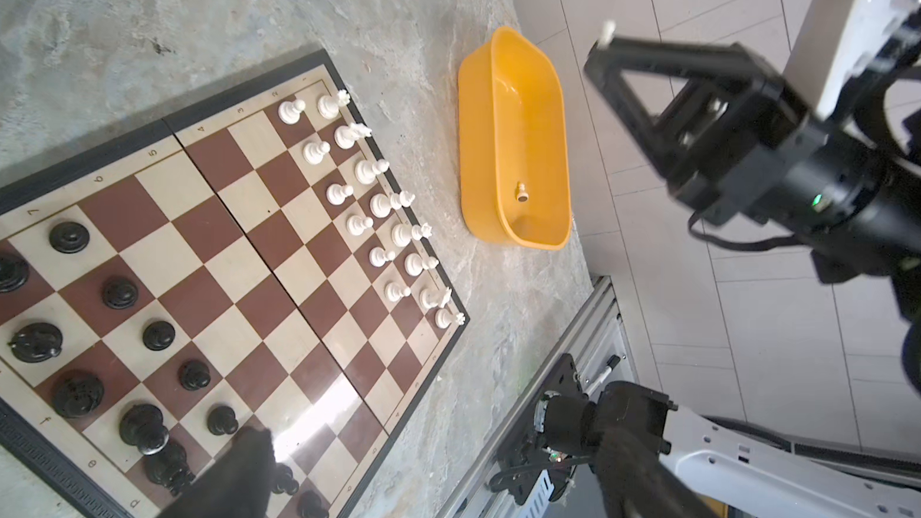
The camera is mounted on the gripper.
Right or left: which direction should I push the board seen at (x=206, y=213) to close its gap with the photo's centre line?
[a] right
[b] left
a
From the camera's view, which way should the gripper move to reach the white pawn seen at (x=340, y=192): right or left?
[a] right
[b] left
b
